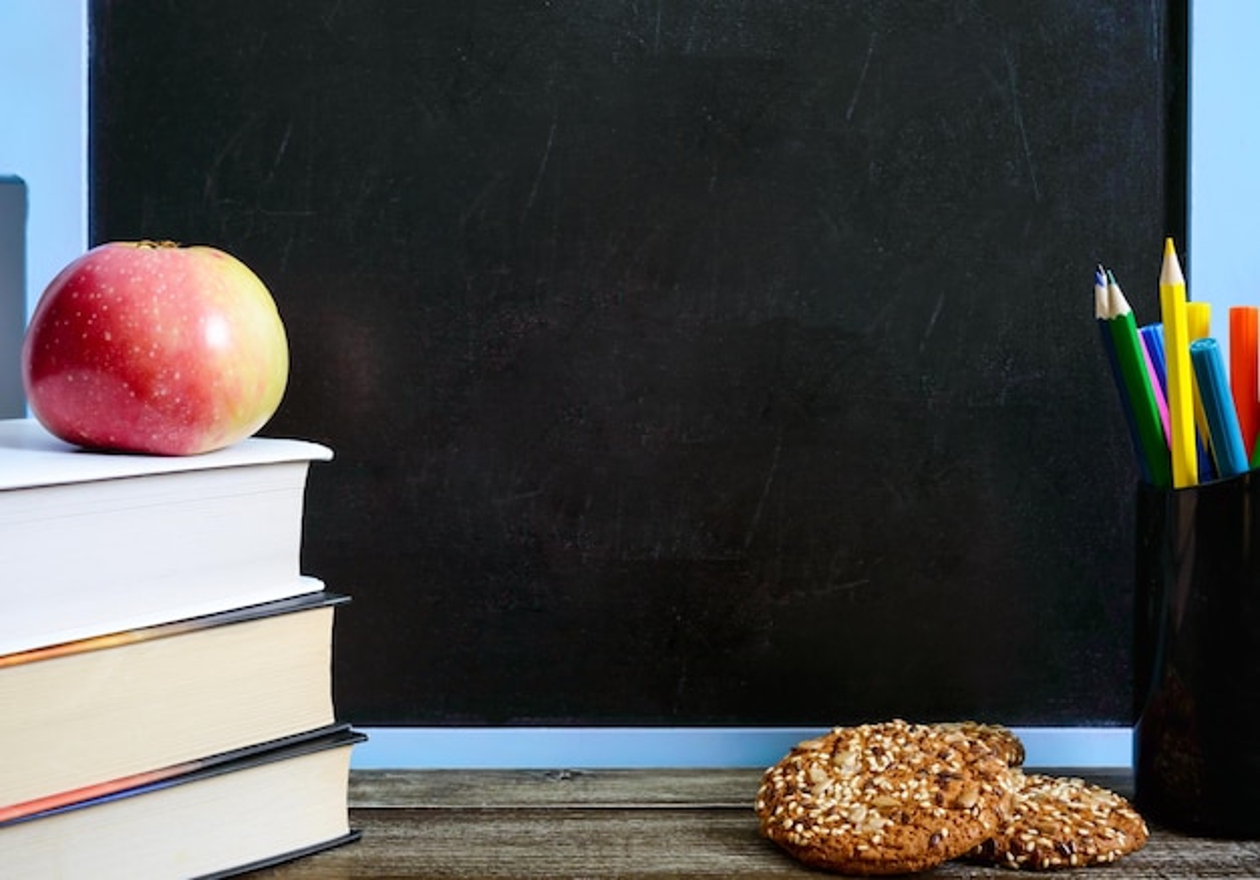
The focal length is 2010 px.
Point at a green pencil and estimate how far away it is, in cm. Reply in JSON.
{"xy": [1138, 385], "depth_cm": 61.8}
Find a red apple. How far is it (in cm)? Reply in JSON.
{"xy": [155, 351], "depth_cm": 57.9}
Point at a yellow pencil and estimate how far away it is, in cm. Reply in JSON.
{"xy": [1178, 369], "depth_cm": 60.9}
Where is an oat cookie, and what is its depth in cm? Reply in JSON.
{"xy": [1063, 826], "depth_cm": 59.1}
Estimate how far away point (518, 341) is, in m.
0.687
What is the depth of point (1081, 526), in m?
0.694
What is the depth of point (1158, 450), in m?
0.620
